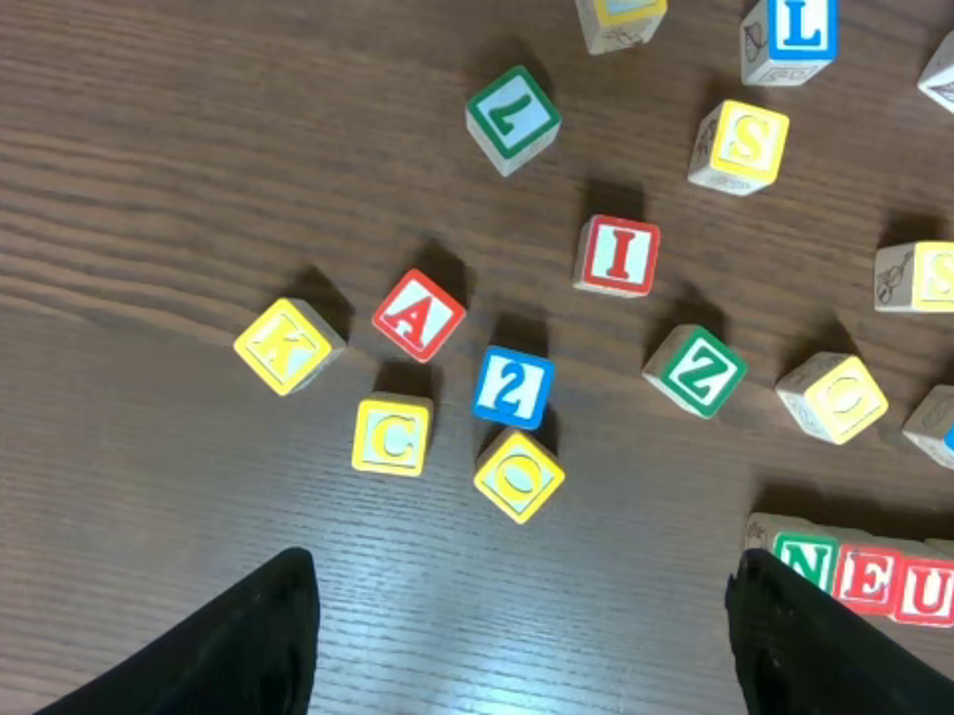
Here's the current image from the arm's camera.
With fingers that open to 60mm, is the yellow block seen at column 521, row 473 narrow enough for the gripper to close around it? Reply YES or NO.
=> YES
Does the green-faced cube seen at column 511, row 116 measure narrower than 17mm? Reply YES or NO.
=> NO
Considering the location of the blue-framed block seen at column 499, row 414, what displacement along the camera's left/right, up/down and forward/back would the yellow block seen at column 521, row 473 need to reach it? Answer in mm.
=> Left 9mm, up 26mm and back 2mm
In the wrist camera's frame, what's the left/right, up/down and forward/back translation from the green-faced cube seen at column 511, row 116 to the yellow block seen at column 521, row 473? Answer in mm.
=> Right 4mm, down 150mm and forward 9mm
